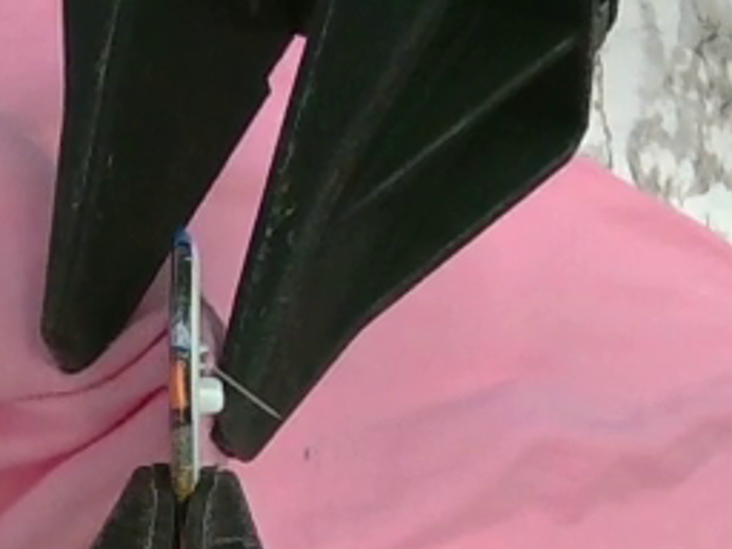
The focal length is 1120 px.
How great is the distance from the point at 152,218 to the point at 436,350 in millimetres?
215

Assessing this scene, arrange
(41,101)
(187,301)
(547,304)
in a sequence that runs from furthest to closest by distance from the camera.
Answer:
(547,304) > (41,101) > (187,301)

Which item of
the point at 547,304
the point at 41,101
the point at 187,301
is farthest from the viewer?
the point at 547,304

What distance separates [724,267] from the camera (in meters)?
0.493

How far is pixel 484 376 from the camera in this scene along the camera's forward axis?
1.275 feet

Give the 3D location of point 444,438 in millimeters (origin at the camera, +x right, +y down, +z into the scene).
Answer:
(25, 54, 366)

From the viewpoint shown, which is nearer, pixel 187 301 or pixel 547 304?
pixel 187 301

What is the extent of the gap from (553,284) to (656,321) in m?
0.050

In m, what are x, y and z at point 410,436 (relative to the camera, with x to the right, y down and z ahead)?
(0.014, 0.052, 0.359)

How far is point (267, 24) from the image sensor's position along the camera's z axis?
0.193 m

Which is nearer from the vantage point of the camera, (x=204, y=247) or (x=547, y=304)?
(x=204, y=247)

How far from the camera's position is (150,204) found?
17.6 centimetres

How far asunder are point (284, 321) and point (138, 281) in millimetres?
37

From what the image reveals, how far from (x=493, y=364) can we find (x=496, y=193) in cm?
21.6

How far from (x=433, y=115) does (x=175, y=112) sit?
0.132ft

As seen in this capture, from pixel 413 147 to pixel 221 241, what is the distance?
0.668 feet

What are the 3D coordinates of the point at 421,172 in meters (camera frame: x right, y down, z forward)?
(0.008, -0.016, 0.181)

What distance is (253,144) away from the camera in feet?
1.263

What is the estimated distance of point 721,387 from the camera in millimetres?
454

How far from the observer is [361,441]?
34.7cm

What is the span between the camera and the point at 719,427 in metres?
0.444

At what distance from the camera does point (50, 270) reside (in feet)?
0.548
